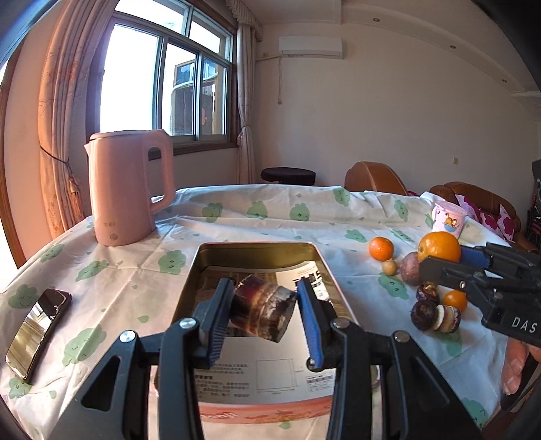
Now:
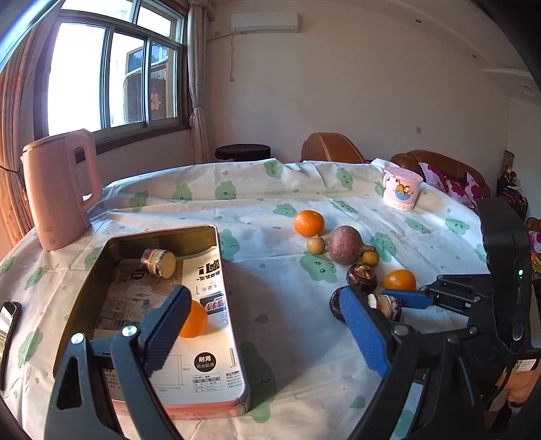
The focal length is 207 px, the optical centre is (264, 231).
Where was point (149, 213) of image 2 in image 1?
[225, 224]
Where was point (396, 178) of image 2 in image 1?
[445, 212]
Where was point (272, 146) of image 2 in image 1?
[316, 172]
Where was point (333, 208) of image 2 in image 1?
[394, 236]
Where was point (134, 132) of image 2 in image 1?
[183, 144]
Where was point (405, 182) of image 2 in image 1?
[453, 216]
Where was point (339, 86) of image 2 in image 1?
[382, 115]
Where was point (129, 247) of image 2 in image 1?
[217, 255]
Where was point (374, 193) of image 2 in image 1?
[424, 225]
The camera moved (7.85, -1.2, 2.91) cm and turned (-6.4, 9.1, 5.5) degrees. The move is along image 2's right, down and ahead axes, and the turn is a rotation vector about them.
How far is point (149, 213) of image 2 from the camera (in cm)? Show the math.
Same point in image 1: (225, 224)
Lens distortion: too large to triangulate
Depth ≈ 35.0 cm
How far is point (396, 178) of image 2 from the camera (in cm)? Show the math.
Same point in image 1: (445, 212)
Lens distortion: too large to triangulate
Depth ≈ 38.6 cm
